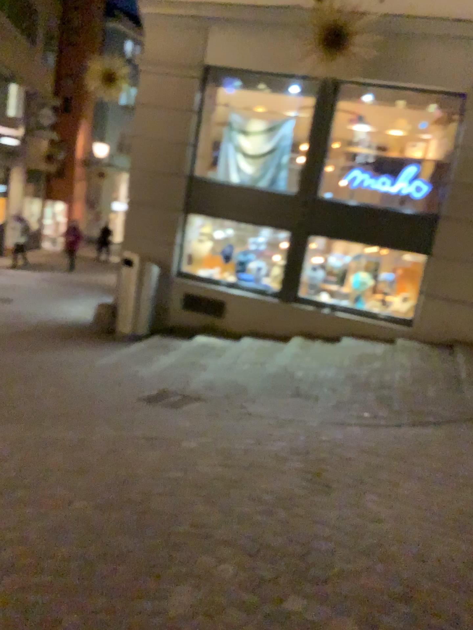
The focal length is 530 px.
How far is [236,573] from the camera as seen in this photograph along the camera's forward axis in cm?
216

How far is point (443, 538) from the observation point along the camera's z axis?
2533mm

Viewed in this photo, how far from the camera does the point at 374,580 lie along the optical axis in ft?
7.10

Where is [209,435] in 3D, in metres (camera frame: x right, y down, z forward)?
(-0.18, 0.89, 3.71)

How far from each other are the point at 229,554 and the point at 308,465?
111 cm

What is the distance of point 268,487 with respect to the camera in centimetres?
295

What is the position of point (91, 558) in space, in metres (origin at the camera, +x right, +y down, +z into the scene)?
(-0.59, 1.02, 2.18)

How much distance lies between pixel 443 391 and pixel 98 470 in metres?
3.37

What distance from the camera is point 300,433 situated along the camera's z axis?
12.7 feet

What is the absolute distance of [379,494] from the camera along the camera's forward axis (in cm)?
294

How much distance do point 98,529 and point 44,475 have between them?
0.65 meters

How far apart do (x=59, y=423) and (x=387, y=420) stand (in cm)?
246

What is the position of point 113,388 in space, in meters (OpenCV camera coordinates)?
(-1.06, 0.70, 4.64)

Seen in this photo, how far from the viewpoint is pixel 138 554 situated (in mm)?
2238

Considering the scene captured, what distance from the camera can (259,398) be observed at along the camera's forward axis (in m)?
4.66

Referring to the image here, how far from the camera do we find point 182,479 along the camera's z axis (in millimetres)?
2961
